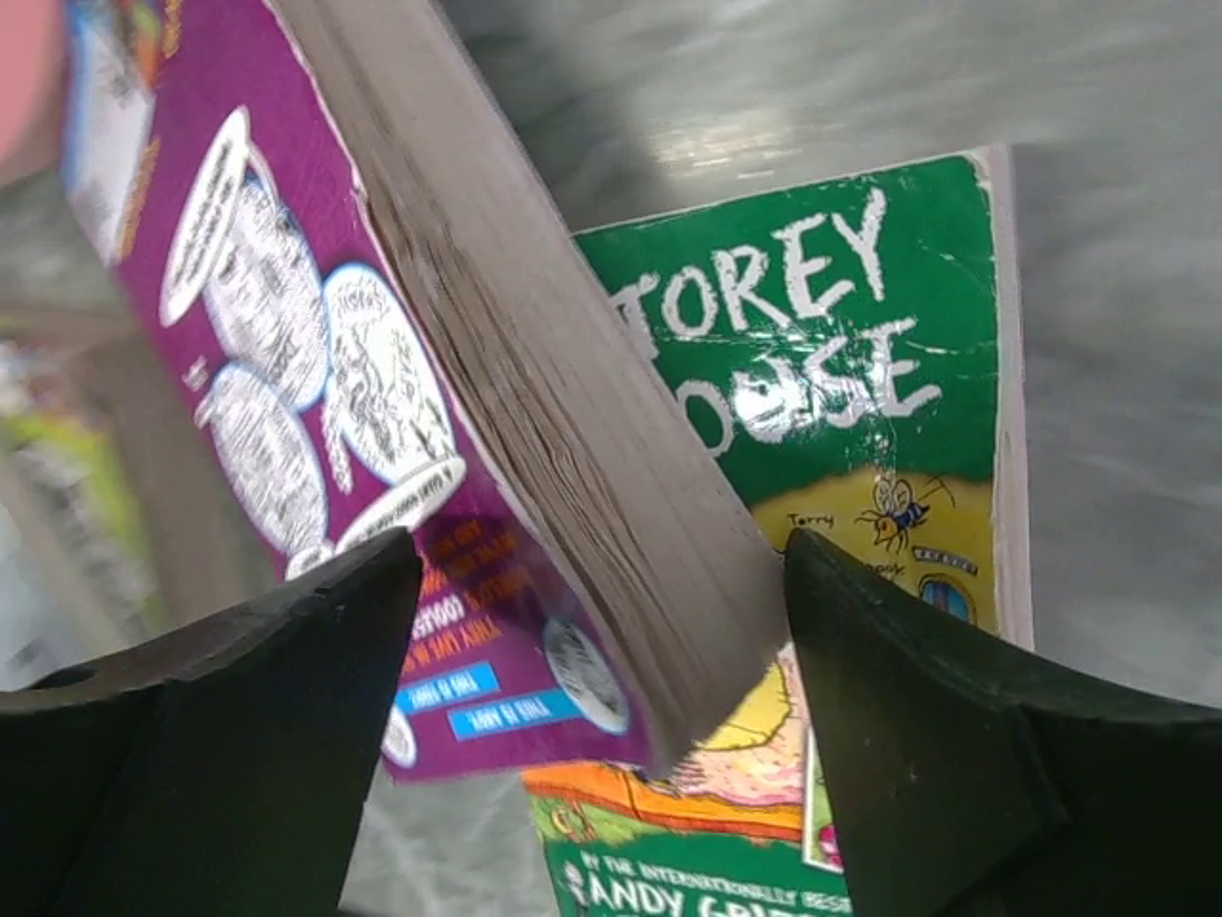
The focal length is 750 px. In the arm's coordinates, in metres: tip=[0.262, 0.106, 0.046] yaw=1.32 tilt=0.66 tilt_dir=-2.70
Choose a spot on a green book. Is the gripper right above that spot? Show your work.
Green book: at (860, 344)
Going straight down, the gripper lands at: (599, 547)
Offset right in the picture ≈ 0.043 m
Offset up in the picture ≈ 0.042 m
Picture right, in the arm's axes = (cos(yaw), sin(yaw)) = (cos(1.32), sin(1.32)) = (0.248, 0.969)
Picture up, in the arm's axes = (-sin(yaw), cos(yaw)) = (-0.969, 0.248)
Move = offset right · picture right + offset up · picture up = 0.043 · (0.248, 0.969) + 0.042 · (-0.969, 0.248) = (-0.030, 0.052) m
Target = tip + move = (0.262, 0.106) + (-0.030, 0.052) = (0.232, 0.158) m
Length of the move = √((-0.030)² + 0.052²) = 0.060 m
Lined up (within 0.02 m)? 0.060 ≥ 0.02, so no
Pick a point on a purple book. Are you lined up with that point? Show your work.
Purple book: at (287, 383)
Going straight down, the gripper lands at: (599, 547)
Offset right in the picture ≈ -0.078 m
Offset up in the picture ≈ 0.025 m
Picture right, in the arm's axes = (cos(yaw), sin(yaw)) = (cos(1.32), sin(1.32)) = (0.248, 0.969)
Picture up, in the arm's axes = (-sin(yaw), cos(yaw)) = (-0.969, 0.248)
Move = offset right · picture right + offset up · picture up = -0.078 · (0.248, 0.969) + 0.025 · (-0.969, 0.248) = (-0.044, -0.069) m
Target = tip + move = (0.262, 0.106) + (-0.044, -0.069) = (0.218, 0.037) m
Length of the move = √((-0.044)² + (-0.069)²) = 0.082 m
Lined up (within 0.02 m)? 0.082 ≥ 0.02, so no
